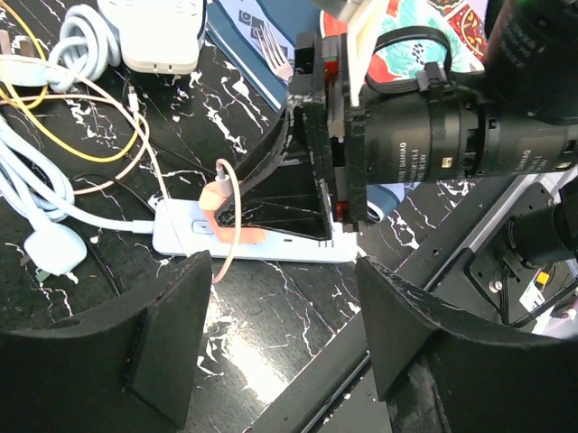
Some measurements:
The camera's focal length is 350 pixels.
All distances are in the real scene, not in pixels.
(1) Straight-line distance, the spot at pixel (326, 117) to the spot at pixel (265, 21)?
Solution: Best guess: 32.3 centimeters.
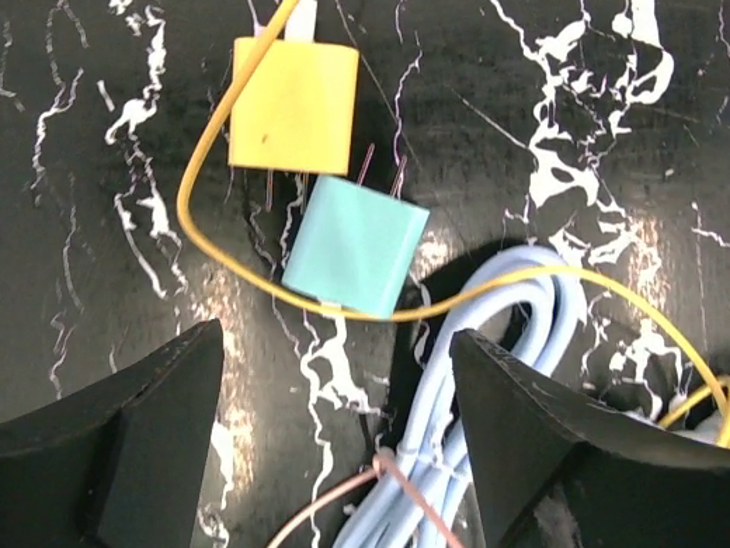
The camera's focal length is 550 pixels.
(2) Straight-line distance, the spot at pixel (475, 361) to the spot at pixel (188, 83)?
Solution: Best guess: 14.9 centimeters.
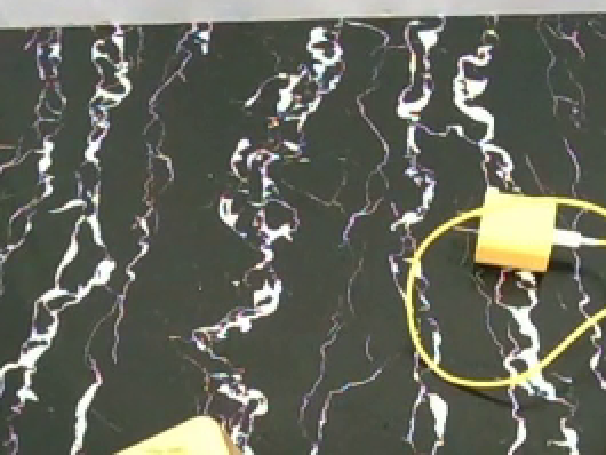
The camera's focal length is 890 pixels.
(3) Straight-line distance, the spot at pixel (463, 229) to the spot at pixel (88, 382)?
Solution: Best guess: 24.7 centimeters.
